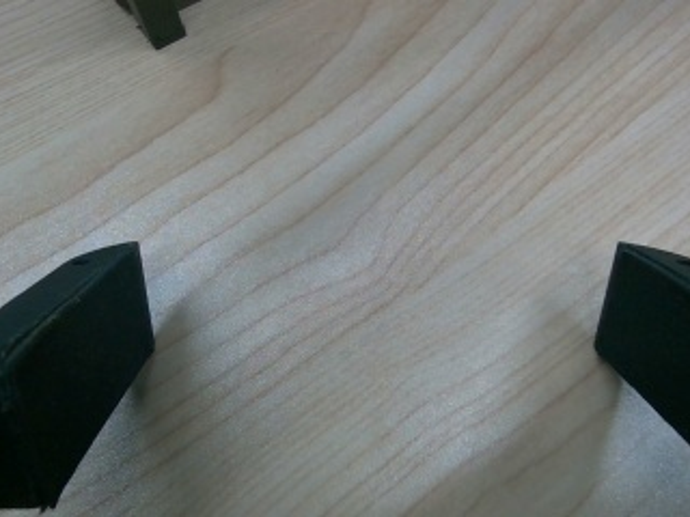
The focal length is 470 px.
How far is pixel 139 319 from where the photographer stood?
84 mm

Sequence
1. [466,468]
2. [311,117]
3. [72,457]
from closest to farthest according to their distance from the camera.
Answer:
1. [72,457]
2. [466,468]
3. [311,117]

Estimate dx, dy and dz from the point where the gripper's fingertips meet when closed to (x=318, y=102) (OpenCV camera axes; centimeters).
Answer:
(-1.5, -4.9, 1.0)

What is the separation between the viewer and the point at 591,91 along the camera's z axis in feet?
0.421

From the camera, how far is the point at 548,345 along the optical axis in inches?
3.92

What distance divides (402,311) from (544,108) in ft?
0.230

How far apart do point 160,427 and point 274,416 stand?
0.073 ft

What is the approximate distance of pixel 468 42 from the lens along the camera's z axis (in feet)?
0.443

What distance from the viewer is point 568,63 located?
5.28 inches

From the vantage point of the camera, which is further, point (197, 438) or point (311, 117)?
point (311, 117)

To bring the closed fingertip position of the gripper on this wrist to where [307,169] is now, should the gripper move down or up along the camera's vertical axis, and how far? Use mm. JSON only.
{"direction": "up", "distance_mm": 29}

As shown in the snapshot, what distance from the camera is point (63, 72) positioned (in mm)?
128

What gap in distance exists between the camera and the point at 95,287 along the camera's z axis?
72 millimetres

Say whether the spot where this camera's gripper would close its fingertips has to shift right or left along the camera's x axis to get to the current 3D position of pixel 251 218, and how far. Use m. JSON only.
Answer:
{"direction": "left", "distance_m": 0.030}

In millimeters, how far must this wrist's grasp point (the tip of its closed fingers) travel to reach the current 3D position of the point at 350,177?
28

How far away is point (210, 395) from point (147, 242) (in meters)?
0.039

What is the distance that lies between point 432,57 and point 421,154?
0.111 feet

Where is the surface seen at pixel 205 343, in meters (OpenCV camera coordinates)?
(-0.029, 0.018, 0.097)

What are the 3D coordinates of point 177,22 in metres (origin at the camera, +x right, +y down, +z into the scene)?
(-0.047, -0.066, 0.130)

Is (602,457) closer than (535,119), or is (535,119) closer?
(602,457)

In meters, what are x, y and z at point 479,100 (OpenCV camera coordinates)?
(0.036, -0.043, 0.126)

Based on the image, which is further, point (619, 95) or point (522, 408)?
point (619, 95)

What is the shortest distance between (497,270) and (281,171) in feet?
0.183

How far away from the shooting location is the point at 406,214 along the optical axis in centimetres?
11.2

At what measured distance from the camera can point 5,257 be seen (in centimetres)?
10.3

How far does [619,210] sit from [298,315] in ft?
0.264

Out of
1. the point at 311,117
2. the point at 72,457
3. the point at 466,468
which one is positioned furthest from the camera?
the point at 311,117
